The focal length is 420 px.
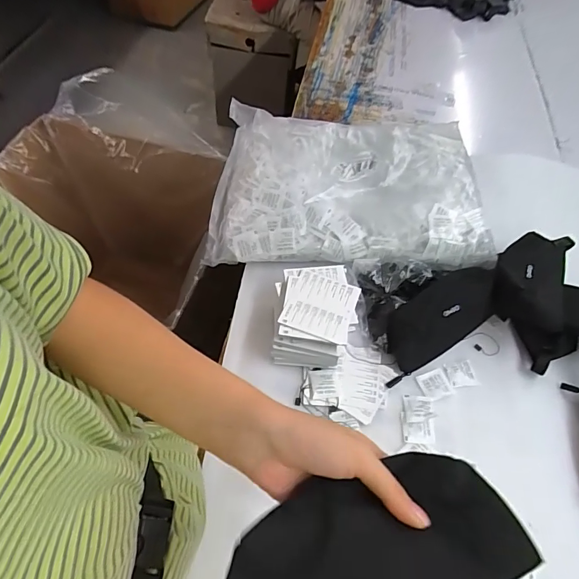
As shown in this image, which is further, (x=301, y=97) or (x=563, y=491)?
(x=301, y=97)

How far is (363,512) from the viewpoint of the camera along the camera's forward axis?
0.269 metres

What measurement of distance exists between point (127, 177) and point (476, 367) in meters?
0.964

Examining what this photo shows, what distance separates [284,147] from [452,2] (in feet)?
4.066

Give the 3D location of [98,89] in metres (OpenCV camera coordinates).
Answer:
(-0.484, -0.507, 1.058)

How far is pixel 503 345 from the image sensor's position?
25.65 inches

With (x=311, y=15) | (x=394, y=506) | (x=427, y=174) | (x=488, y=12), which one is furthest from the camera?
(x=311, y=15)

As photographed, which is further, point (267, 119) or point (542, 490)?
point (267, 119)

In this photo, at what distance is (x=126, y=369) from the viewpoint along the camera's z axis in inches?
12.69

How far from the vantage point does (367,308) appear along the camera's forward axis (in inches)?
25.03

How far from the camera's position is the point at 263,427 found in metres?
0.282

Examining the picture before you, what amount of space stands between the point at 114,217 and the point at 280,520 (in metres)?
1.134

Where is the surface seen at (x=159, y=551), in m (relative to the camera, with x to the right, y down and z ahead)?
(-0.103, 0.207, 0.334)

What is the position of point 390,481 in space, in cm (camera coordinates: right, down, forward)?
(6.6, 12.6, 27.7)

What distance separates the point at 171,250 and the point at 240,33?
3.975 feet

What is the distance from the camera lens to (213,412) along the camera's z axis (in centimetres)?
29.5

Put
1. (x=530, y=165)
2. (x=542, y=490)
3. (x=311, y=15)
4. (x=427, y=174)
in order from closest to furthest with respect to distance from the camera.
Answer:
1. (x=542, y=490)
2. (x=427, y=174)
3. (x=530, y=165)
4. (x=311, y=15)

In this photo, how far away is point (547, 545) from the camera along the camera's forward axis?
1.638 feet

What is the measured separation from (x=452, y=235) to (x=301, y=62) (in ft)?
5.985

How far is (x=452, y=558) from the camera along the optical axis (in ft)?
0.862

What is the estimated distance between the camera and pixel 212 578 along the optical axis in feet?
1.510

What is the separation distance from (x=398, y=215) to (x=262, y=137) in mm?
281

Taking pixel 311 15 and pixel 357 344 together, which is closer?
pixel 357 344
